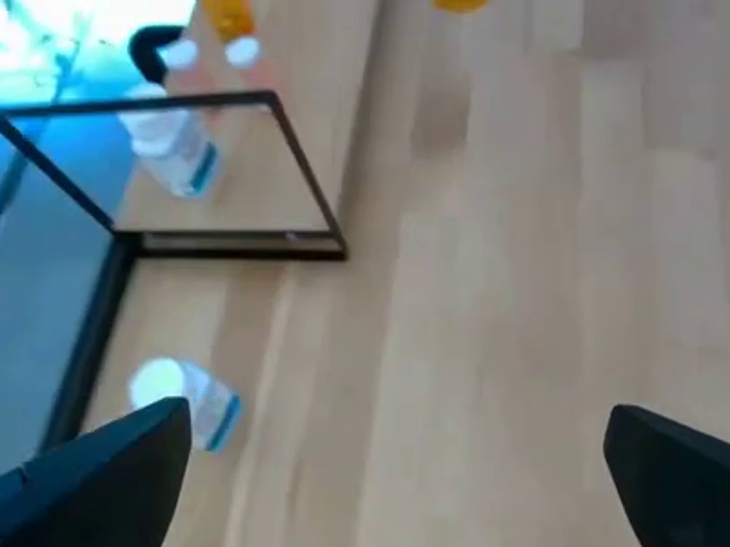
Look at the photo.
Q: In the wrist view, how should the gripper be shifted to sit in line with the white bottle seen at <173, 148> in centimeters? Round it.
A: left by 14 / up by 3
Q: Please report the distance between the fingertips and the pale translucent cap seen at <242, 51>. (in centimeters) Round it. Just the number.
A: 43
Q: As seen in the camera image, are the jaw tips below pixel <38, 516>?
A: no
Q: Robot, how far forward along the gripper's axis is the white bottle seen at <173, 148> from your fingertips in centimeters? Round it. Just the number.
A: 36
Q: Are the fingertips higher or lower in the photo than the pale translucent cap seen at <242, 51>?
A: lower
